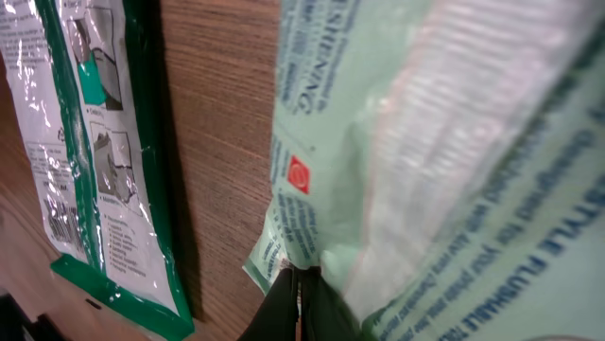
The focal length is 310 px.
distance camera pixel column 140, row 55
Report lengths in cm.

12.1 centimeters

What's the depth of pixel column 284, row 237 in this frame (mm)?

102 millimeters

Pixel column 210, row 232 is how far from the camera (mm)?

139 millimeters

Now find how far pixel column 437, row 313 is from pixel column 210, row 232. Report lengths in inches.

3.8 inches

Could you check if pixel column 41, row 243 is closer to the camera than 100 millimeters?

nope

